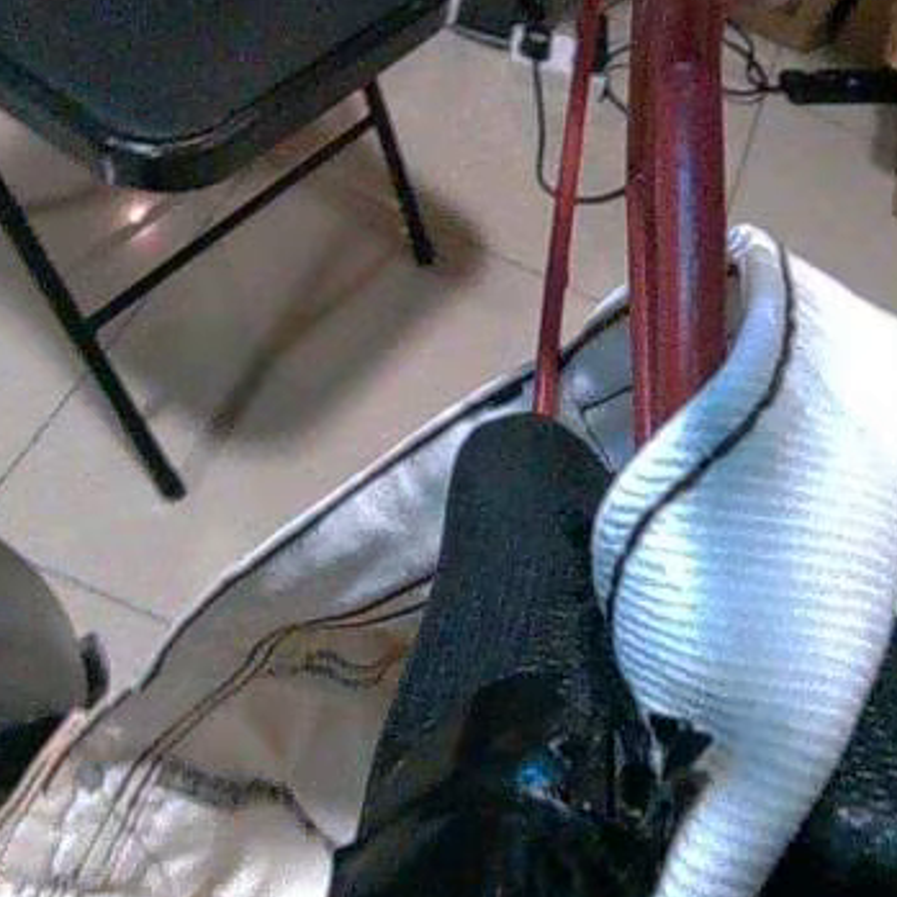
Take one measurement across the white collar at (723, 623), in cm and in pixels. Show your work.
Actual span ≈ 1.7 cm
Opposite edges: (599, 603), (885, 650)
Span in the image = √((885 - 599)² + (650 - 603)²) = 290 px
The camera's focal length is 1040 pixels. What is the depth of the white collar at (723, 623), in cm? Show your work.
Depth = focal length · actual span / span in the image = 1040 · 1.7 / 290 = 6.1 cm
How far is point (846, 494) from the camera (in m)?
0.062
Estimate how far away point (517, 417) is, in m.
0.083
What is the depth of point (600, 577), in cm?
6.3
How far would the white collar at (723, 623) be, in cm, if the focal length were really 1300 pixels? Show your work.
Depth = focal length · actual span / span in the image = 1300 · 1.7 / 290 = 7.6 cm
